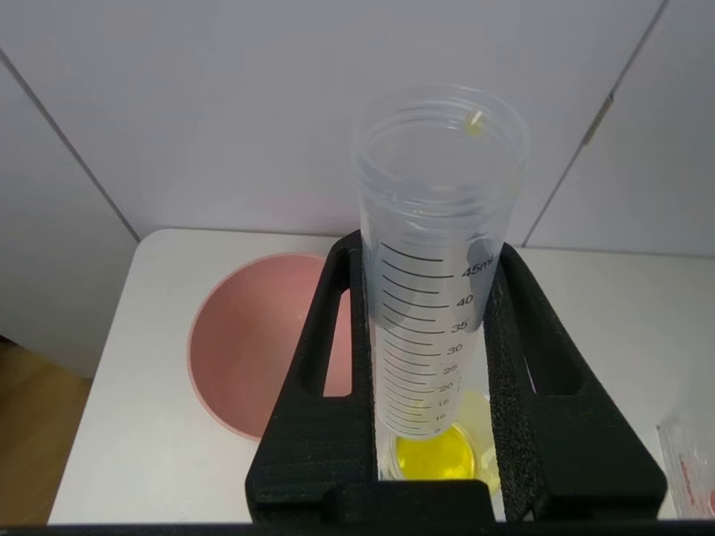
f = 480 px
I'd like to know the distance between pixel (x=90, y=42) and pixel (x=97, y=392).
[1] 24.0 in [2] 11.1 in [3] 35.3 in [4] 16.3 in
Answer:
[2]
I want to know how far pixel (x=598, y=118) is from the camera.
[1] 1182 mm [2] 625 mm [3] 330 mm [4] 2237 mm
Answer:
[3]
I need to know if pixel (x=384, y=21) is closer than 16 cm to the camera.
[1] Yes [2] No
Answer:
[2]
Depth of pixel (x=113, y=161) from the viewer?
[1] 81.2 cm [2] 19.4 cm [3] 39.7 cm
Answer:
[3]
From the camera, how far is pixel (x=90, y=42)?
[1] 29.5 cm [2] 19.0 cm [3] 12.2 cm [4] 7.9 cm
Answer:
[1]
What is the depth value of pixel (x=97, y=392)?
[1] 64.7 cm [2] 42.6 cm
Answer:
[2]
